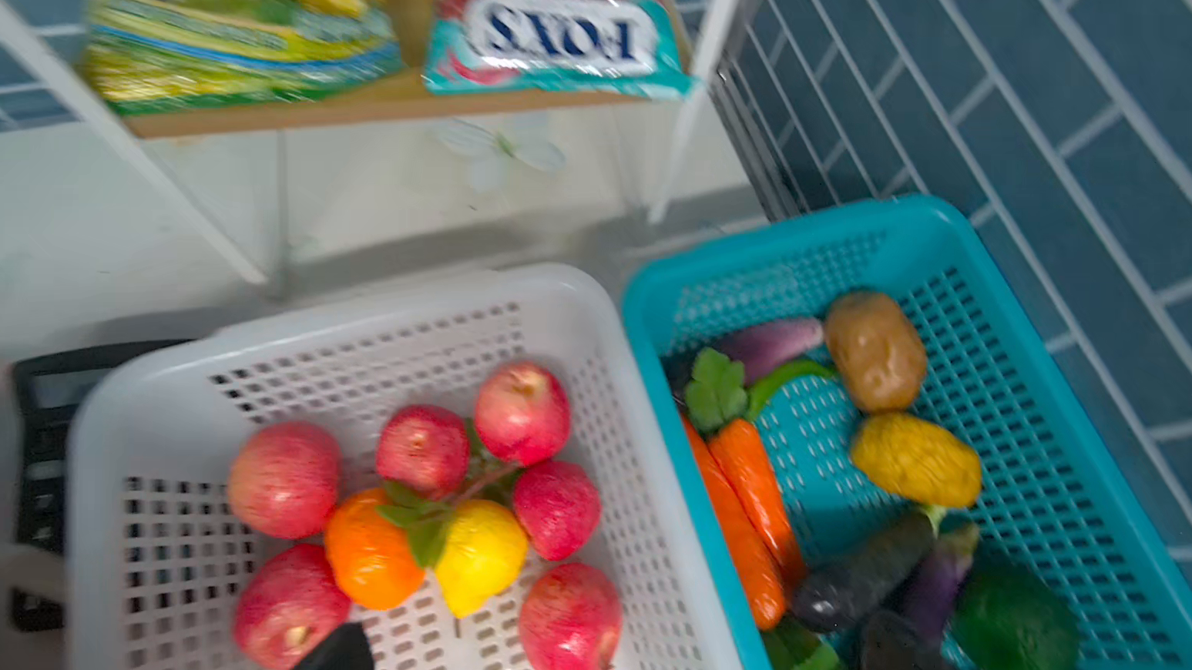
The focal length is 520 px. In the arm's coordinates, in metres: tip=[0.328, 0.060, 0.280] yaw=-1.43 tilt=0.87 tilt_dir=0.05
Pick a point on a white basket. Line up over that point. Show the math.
White basket: at (98, 423)
Spot straight below the gripper: (560, 605)
Error right in the picture ≈ -0.221 m
Error up in the picture ≈ 0.077 m
Picture right, in the arm's axes = (cos(yaw), sin(yaw)) = (cos(-1.43), sin(-1.43)) = (0.140, -0.990)
Picture up, in the arm's axes = (-sin(yaw), cos(yaw)) = (0.990, 0.140)
Move = error right × picture right + error up × picture up = -0.221 × (0.140, -0.990) + 0.077 × (0.990, 0.140) = (0.045, 0.230) m
Goal = tip + move = (0.328, 0.060) + (0.045, 0.230) = (0.373, 0.290) m
Length of the move = √(0.045² + 0.230²) = 0.234 m
Already lined up (within 0.02 m)? 0.234 ≥ 0.02, so no
